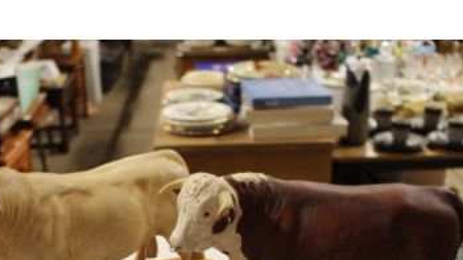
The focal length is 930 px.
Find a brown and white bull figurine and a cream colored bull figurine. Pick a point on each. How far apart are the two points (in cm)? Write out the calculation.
Brown and white bull figurine: at (323, 236), depth ≈ 91.4 cm
Cream colored bull figurine: at (56, 222), depth ≈ 92.2 cm
Offset across the image ≈ 26.5 cm
Depth offset = 92.2 - 91.4 = 0.8 cm
Distance = sqrt(offset across the image^2 + depth offset^2) = sqrt(26.5^2 + 0.8^2) = 26.5 cm
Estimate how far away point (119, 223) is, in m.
0.949
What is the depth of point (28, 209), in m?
0.906
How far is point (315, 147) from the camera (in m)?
1.380
